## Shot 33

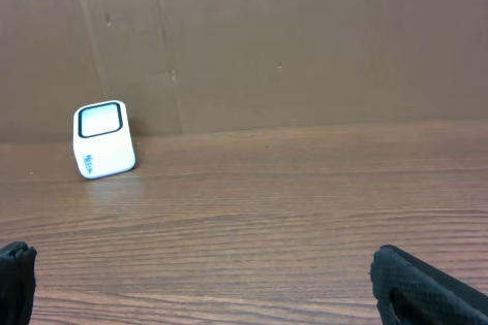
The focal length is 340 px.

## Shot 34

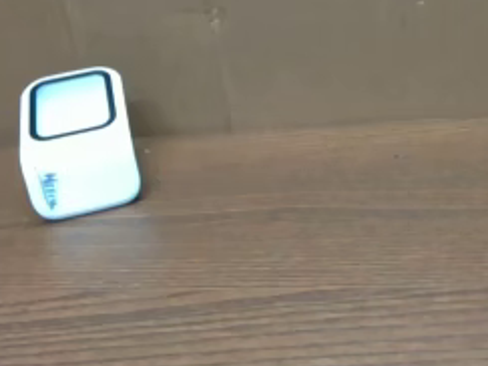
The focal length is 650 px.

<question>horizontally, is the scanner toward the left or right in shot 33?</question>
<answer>left</answer>
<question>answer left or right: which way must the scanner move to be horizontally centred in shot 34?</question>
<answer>right</answer>
